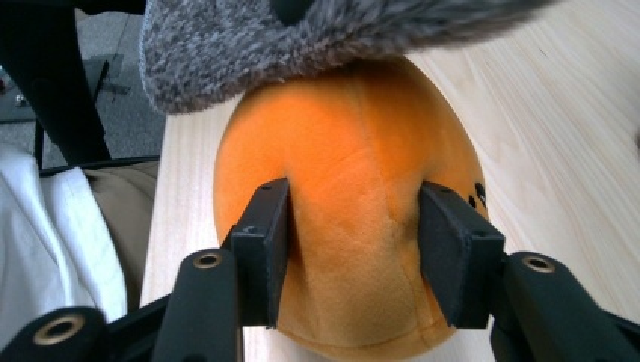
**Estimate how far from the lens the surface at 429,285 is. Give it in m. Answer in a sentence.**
The z-distance from the camera to the surface at 429,285 is 0.088 m.

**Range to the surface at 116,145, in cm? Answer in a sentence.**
The surface at 116,145 is at a depth of 107.1 cm.

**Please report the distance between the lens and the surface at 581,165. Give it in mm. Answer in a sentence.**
The depth of the surface at 581,165 is 241 mm.

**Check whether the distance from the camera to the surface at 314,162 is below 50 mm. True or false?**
False.

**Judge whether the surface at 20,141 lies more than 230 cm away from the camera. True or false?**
False.

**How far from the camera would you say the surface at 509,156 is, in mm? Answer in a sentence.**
The surface at 509,156 is at a depth of 242 mm.

